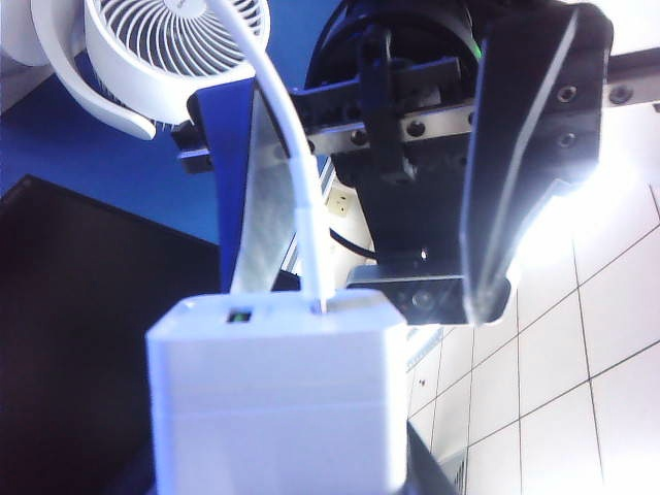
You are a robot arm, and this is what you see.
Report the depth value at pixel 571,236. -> Roughly 122.4 inches from the viewpoint.
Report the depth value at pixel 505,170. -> Roughly 4.6 inches from the viewpoint.
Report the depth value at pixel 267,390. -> Roughly 3.1 inches from the viewpoint.
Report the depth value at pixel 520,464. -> Roughly 101.4 inches from the viewpoint.
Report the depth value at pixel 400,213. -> Roughly 7.9 inches from the viewpoint.
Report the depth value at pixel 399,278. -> Roughly 8.2 inches from the viewpoint.
